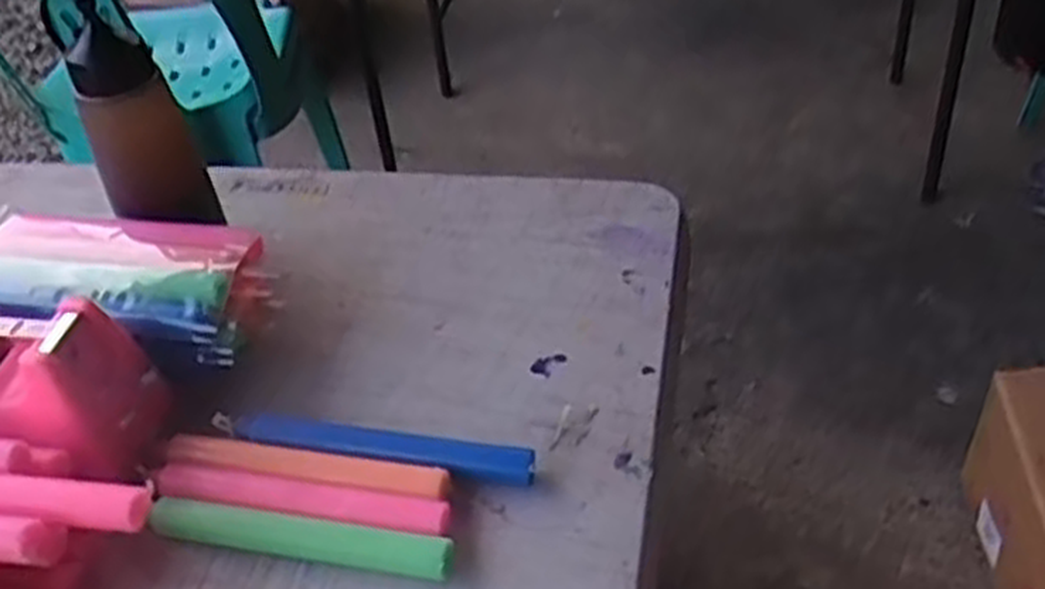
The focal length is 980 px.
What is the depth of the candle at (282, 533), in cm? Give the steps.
Edges: (150, 515), (450, 560)
Physical size ≈ 14.7 cm
Size in pixels = sqrt((450 - 150)^2 + (560 - 515)^2) = 303 px
Depth = focal length * physical size / size in pixels = 980 * 14.7 / 303 = 47.5 cm
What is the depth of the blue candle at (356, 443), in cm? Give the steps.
Edges: (218, 426), (535, 468)
Physical size ≈ 16.6 cm
Size in pixels = sqrt((535 - 218)^2 + (468 - 426)^2) = 320 px
Depth = focal length * physical size / size in pixels = 980 * 16.6 / 320 = 50.8 cm
